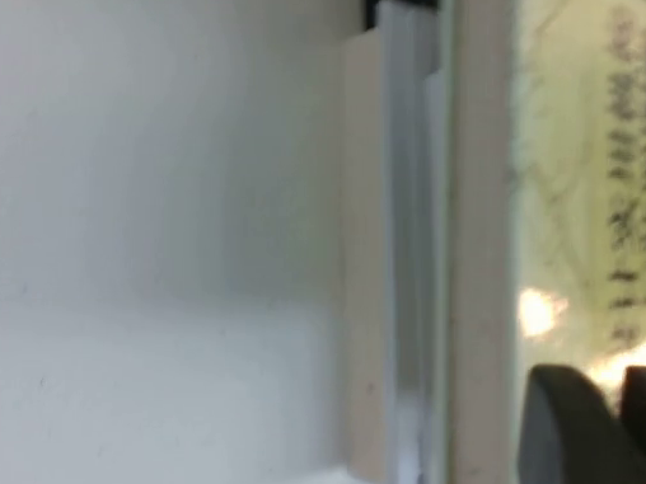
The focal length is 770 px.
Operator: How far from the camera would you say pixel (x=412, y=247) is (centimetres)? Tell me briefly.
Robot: From the viewpoint of this photo, pixel (x=412, y=247) is 30.8 centimeters away.
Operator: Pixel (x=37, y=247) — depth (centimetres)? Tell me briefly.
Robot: Pixel (x=37, y=247) is at a depth of 25.8 centimeters.
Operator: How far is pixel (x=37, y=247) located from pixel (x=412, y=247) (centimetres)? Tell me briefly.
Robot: The distance of pixel (x=37, y=247) from pixel (x=412, y=247) is about 14.1 centimeters.
